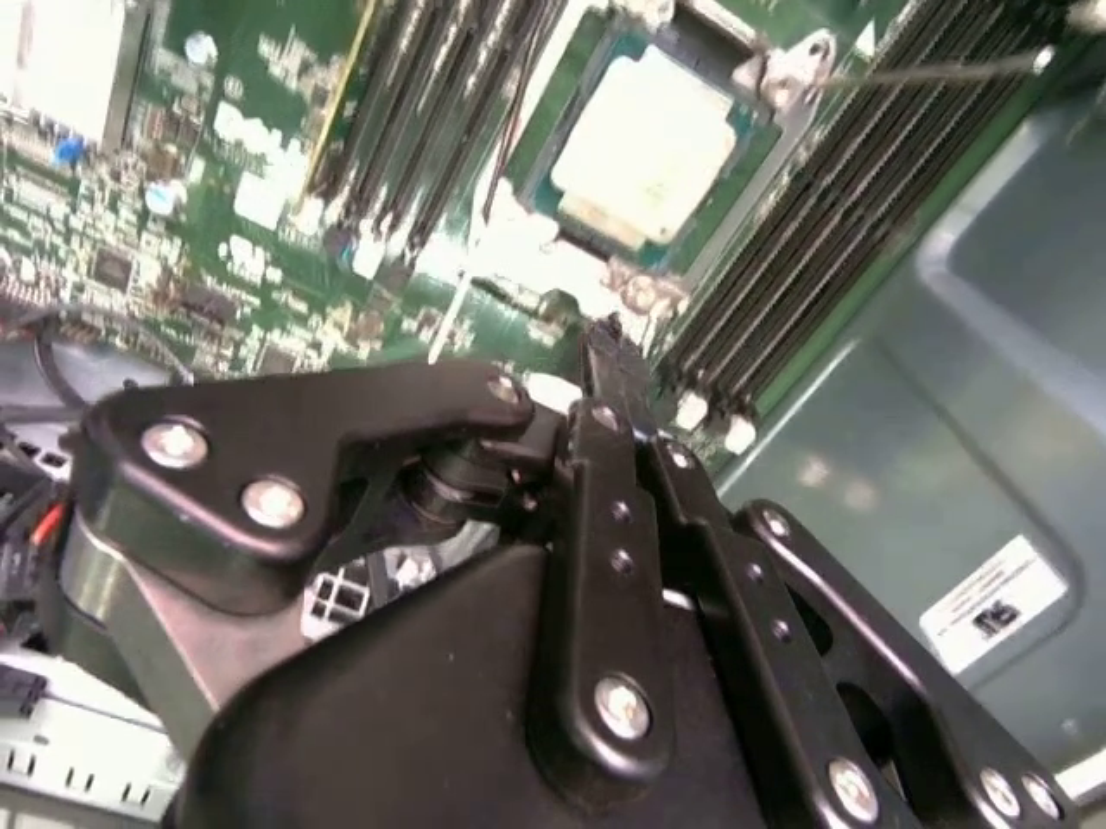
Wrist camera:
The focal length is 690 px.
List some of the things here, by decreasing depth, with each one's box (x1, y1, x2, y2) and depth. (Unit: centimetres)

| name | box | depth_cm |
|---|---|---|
| green motherboard | [0, 0, 909, 377] | 20.7 |
| black memory slot | [662, 3, 1044, 401] | 20.4 |
| black memory slot | [309, 0, 403, 200] | 19.7 |
| black memory slot | [335, 0, 441, 195] | 18.9 |
| black memory slot | [349, 9, 456, 218] | 18.8 |

